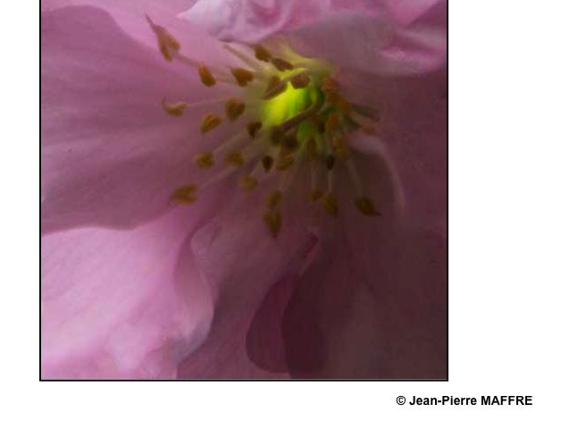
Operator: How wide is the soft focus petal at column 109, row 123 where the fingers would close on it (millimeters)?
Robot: roughly 15 millimeters
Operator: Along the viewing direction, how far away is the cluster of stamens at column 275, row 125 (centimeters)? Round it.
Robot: roughly 11 centimeters
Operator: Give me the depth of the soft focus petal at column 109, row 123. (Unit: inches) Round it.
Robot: roughly 4 inches
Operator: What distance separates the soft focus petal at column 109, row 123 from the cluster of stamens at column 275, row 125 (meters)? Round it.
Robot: roughly 0.01 meters
